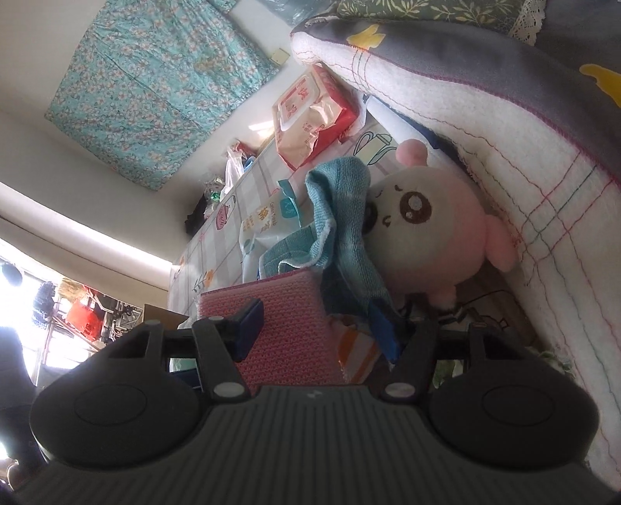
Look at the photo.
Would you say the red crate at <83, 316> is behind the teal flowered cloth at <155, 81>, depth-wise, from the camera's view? Yep.
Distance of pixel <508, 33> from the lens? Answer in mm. 171 mm.
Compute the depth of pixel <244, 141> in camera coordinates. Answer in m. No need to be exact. 1.87 m.
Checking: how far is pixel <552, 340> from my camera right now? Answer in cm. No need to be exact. 11 cm.
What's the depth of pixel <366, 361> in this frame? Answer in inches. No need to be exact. 7 in.
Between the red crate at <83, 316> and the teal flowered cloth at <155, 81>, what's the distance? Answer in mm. 1810 mm.
